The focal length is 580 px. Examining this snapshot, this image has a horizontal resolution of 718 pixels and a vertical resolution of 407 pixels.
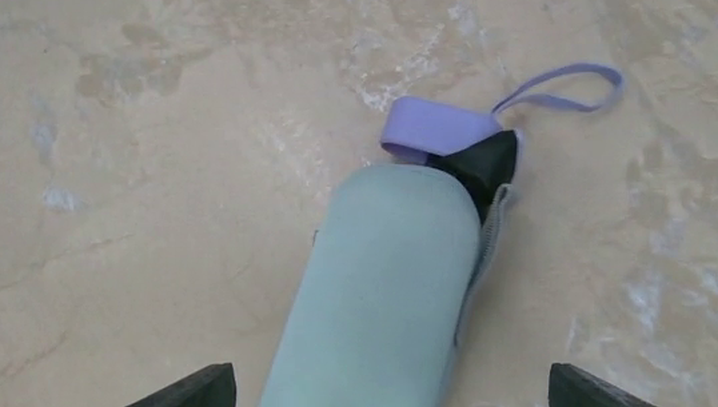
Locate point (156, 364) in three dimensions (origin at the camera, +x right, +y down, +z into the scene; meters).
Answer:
(-0.099, 0.080, 0.291)

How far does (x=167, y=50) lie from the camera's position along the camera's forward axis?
31.7cm

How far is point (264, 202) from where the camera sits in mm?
296

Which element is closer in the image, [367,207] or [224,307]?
[367,207]

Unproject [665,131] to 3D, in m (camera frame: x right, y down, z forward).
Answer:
(0.150, -0.035, 0.272)

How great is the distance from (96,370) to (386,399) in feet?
0.527

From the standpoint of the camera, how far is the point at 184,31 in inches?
12.51

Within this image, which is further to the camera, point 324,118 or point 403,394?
point 324,118

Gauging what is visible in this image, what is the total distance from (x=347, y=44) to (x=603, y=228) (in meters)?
0.159

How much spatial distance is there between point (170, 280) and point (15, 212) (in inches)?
3.69

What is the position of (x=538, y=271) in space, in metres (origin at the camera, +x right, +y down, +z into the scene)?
(0.086, 0.032, 0.271)

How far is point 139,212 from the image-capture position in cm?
30.5

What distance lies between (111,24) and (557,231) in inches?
10.24

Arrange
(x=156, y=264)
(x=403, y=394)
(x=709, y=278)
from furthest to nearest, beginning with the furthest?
1. (x=156, y=264)
2. (x=709, y=278)
3. (x=403, y=394)

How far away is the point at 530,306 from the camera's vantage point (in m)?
0.269

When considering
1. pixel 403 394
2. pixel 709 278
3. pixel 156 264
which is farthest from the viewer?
pixel 156 264

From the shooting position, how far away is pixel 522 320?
26.8 centimetres

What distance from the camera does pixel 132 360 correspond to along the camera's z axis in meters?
0.293

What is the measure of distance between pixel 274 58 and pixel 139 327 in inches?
6.03

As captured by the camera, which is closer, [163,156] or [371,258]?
[371,258]

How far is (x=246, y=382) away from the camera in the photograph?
0.283m

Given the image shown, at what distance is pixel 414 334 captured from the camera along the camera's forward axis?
220 millimetres

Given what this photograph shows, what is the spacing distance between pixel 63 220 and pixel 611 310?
279mm
